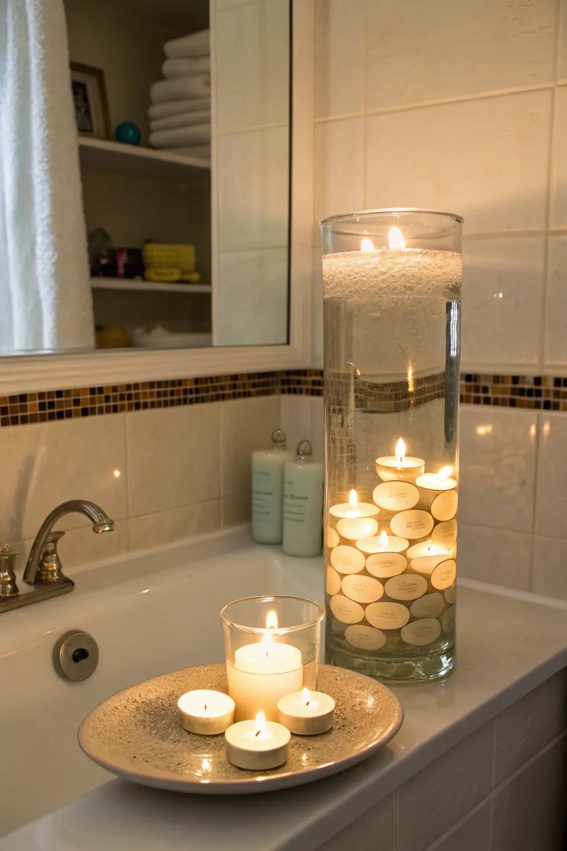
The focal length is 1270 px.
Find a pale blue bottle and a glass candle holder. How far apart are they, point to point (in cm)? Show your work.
Pale blue bottle: pixel (303, 504), depth ≈ 135.0 cm
Glass candle holder: pixel (393, 441), depth ≈ 103.3 cm
Gap in the image plane ≈ 9.8 cm
Depth gap = 135.0 − 103.3 = 31.7 cm
Total distance = √(gap in the image plane² + depth gap²) = √(9.8² + 31.7²) = 33.2 cm
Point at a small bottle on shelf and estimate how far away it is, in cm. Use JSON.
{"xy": [268, 489], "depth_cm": 138.5}
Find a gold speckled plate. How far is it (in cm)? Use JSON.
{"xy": [204, 762], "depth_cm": 88.3}
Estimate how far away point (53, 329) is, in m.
1.20
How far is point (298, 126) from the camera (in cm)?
139.8
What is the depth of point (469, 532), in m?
1.31
